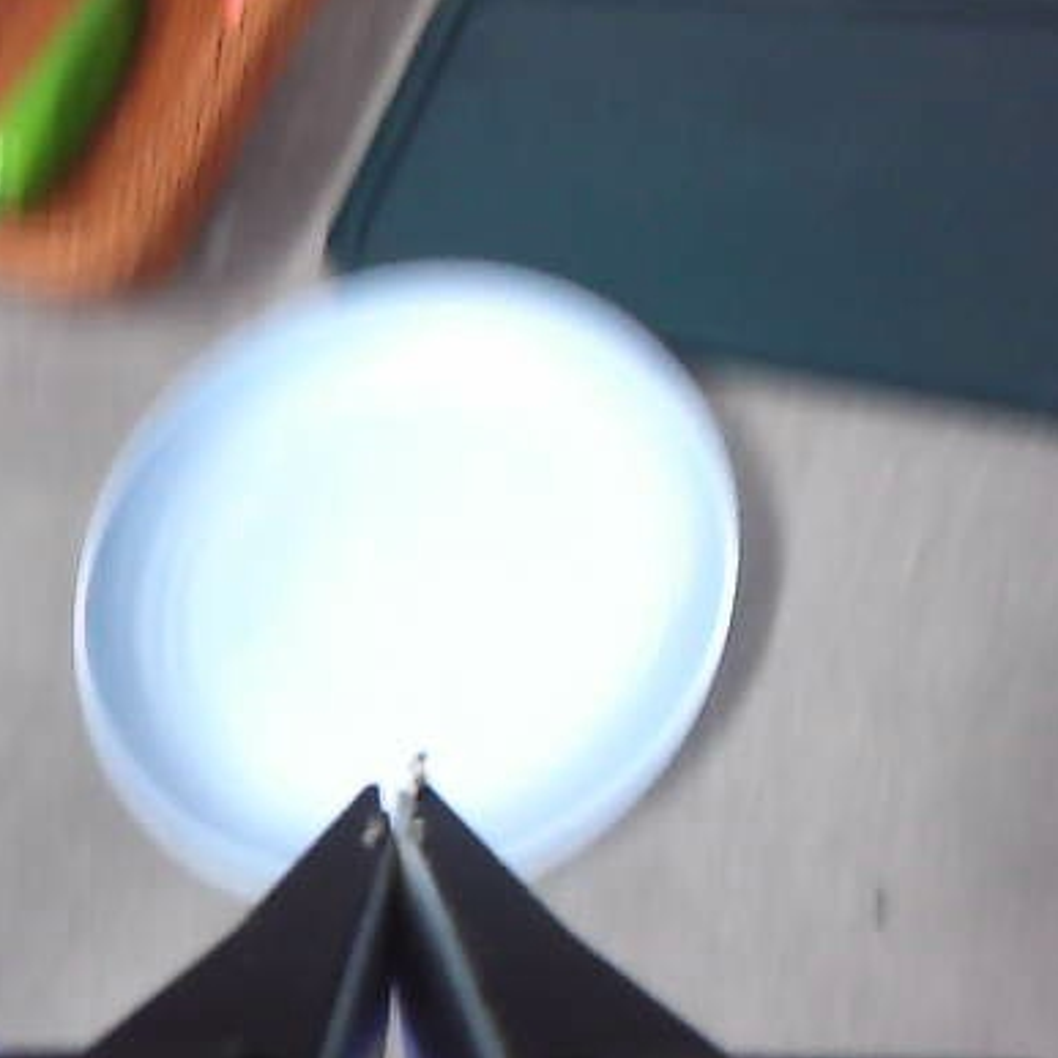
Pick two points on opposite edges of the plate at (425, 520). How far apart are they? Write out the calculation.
Physical size ≈ 20.4 cm
Edge pixels: (76, 596), (736, 550)
Size in the image = sqrt((736 - 76)^2 + (596 - 550)^2) = 662 px
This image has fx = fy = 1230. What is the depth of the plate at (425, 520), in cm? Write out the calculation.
Distance = focal length * physical size / size in the image = 1230 * 20.4 / 662 = 37.9 cm
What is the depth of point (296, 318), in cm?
41.5
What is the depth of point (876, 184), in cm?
38.7
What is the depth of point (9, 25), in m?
0.53
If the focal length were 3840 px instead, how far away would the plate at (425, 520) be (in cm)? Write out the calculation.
Distance = focal length * physical size / size in the image = 3840 * 20.4 / 662 = 118.3 cm
